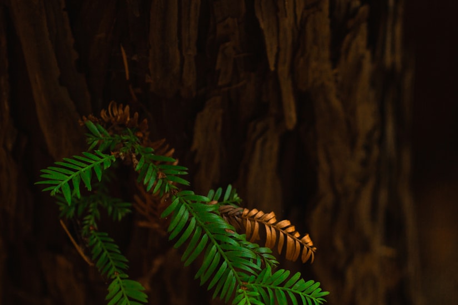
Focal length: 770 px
Q1. Longest visible extent of the brown dried frond at 271,231?
[A] 37 millimeters [B] 81 millimeters [C] 179 millimeters [D] 394 millimeters
A1. B

Q2. How wide does the hand have to open to take the brown dried frond at 271,231?
[A] 73 millimeters [B] 40 millimeters [C] 131 millimeters [D] 22 millimeters
A2. D

Q3. The brown dried frond at 271,231 and the pine-like frond at 219,257: distance?
[A] 264 millimeters [B] 27 millimeters [C] 123 millimeters [D] 58 millimeters
A3. D

